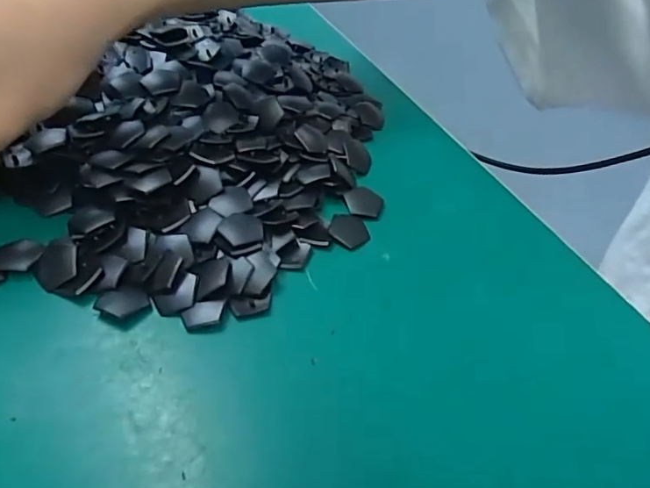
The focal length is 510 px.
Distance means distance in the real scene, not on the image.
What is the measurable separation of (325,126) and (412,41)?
183mm

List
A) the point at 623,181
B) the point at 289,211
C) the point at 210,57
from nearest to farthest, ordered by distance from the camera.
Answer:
1. the point at 289,211
2. the point at 210,57
3. the point at 623,181

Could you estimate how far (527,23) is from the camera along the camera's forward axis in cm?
27.8

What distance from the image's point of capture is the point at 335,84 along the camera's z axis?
0.312 meters

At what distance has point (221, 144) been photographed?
0.795ft

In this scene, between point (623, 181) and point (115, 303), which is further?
point (623, 181)

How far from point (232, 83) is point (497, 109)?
26.3 centimetres

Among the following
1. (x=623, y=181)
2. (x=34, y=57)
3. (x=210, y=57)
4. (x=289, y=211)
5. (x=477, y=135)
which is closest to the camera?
(x=34, y=57)

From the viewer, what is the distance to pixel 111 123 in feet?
0.805

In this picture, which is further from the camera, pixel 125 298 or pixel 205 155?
pixel 205 155

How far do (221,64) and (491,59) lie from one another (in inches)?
9.55

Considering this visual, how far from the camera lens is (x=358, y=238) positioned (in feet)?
0.773

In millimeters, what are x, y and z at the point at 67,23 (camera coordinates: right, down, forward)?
(-97, -84, 199)

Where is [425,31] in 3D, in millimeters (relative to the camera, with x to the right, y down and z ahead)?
(81, -171, 405)

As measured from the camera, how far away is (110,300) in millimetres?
201

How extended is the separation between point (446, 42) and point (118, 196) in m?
0.300

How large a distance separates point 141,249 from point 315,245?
73 millimetres

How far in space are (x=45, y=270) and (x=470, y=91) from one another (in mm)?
359

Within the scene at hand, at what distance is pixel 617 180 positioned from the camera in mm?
377

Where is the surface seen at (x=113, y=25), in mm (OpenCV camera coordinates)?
(-86, -89, 213)

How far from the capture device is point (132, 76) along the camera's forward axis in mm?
264

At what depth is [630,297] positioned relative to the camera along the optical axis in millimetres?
237

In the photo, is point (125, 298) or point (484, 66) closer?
point (125, 298)
